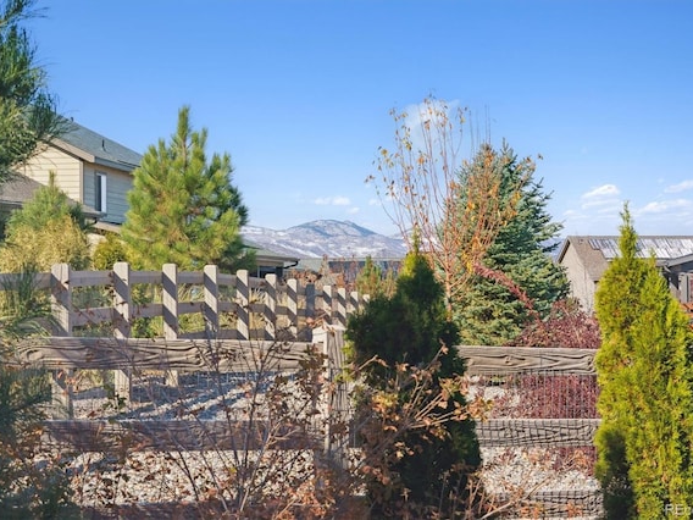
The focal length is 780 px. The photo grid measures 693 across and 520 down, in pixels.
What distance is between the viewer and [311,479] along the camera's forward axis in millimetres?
4060

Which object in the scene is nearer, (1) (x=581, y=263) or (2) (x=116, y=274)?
(2) (x=116, y=274)

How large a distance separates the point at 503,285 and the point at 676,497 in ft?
25.0

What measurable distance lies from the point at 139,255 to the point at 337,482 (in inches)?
625

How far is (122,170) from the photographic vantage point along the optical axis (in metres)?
25.8

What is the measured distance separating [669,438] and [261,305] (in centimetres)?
876

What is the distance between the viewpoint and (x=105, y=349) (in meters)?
4.45

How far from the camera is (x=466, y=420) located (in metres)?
4.31

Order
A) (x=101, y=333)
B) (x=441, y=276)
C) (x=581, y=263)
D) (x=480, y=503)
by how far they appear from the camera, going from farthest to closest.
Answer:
(x=581, y=263), (x=441, y=276), (x=101, y=333), (x=480, y=503)

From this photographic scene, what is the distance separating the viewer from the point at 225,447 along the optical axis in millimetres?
4104

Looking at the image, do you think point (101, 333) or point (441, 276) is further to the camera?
point (441, 276)

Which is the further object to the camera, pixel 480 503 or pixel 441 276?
pixel 441 276

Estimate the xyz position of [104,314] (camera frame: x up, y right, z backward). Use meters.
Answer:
(-0.61, -2.73, -8.82)

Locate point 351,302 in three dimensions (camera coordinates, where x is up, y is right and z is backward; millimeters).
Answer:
(-990, 130, -18359)

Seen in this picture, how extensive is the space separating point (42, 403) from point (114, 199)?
77.6ft

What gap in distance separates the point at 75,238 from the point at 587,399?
1105cm

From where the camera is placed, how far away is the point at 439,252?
43.9 ft

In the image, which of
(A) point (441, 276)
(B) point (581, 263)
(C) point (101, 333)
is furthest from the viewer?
(B) point (581, 263)

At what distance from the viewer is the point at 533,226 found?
14.3 m

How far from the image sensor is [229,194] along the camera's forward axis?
19.6 m

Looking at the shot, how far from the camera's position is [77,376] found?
5.00m

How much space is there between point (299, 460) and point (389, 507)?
55cm

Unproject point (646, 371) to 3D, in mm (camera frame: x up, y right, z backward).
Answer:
(-684, 1834, -4764)
